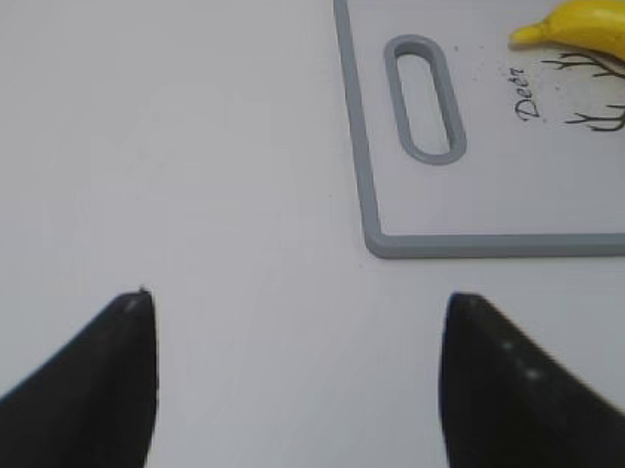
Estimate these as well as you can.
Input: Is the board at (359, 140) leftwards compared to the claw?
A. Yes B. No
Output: B. No
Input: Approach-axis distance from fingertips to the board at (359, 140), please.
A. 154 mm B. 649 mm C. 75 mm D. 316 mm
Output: D. 316 mm
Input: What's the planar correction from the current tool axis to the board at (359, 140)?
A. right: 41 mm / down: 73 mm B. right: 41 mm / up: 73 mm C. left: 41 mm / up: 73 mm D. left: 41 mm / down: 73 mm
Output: A. right: 41 mm / down: 73 mm
